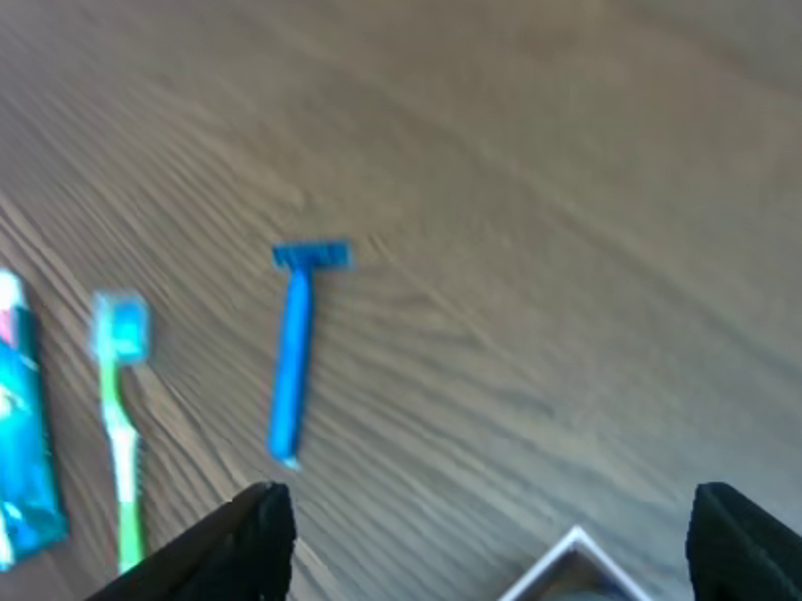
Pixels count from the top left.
(1) Side of the toothpaste tube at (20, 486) with respect to the end effector: left or right?
Solution: Left.
(2) distance left right from fingers to the blue razor at (302, 258)?
Solution: Left: 3.7 inches.
(3) fingertips—the green toothbrush distance?
Solution: 11.8 inches.
